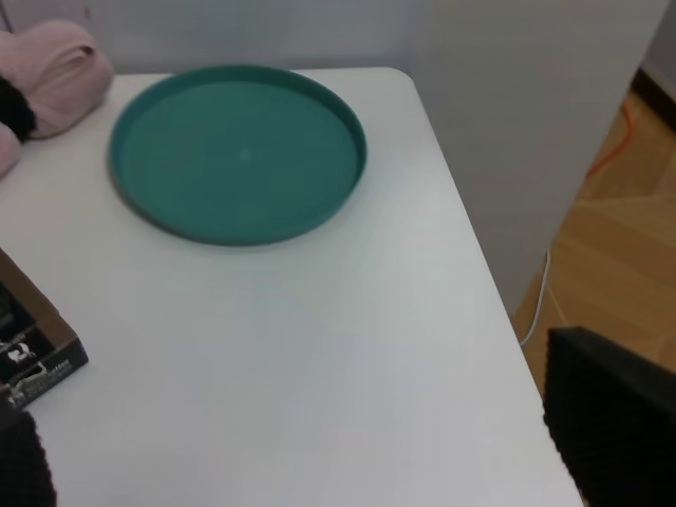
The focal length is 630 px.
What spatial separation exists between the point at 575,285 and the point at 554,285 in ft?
0.160

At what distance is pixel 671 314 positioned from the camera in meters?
1.400

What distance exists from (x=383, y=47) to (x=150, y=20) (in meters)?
0.212

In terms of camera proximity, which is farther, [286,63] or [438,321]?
[286,63]

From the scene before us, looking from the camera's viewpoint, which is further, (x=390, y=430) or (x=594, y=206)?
(x=594, y=206)

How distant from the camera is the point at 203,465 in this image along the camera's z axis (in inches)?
13.83

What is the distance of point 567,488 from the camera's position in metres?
0.360

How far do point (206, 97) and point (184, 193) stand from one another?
0.383ft

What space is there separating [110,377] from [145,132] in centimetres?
21.7

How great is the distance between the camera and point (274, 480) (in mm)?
349

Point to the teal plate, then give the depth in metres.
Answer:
(238,153), 0.507 metres

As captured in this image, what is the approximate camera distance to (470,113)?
2.295 ft

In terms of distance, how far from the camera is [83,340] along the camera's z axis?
15.47 inches

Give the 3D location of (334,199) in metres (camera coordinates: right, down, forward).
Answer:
(-0.001, -0.044, 0.482)

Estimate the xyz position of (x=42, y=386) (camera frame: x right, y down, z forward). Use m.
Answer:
(-0.166, 0.073, 0.365)

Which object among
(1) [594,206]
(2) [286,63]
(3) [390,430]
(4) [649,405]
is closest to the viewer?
(4) [649,405]

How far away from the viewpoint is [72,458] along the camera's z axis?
1.141 ft

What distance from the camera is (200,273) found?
43.3cm
